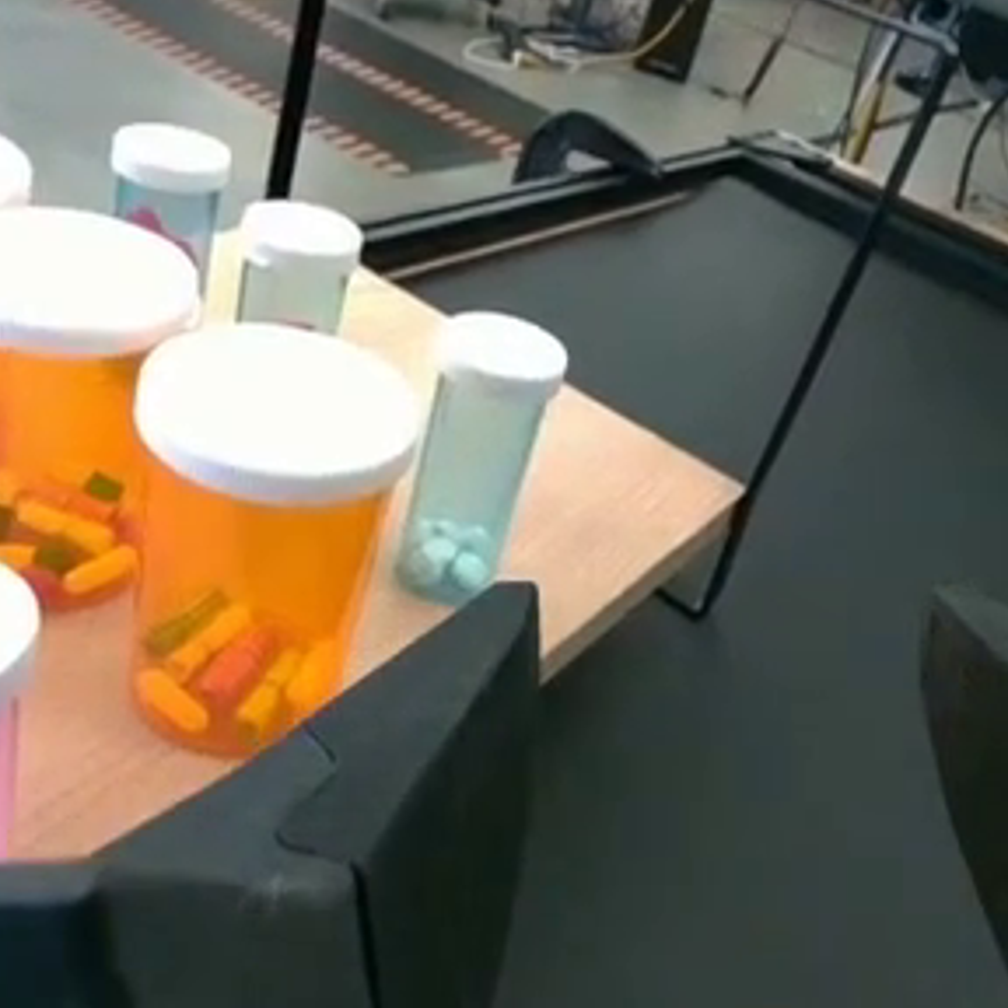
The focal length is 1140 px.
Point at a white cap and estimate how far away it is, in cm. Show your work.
Position in the image: (278, 411)
Edge pixels: (138, 414), (418, 414)
Size in the image = 418 - 138 = 280 px
True size ~ 4.4 cm
Depth = focal length * true size / size in the image = 1140 * 4.4 / 280 = 17.9 cm
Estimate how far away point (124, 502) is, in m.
0.219
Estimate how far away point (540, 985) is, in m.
0.234
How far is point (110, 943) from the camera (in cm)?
3.5
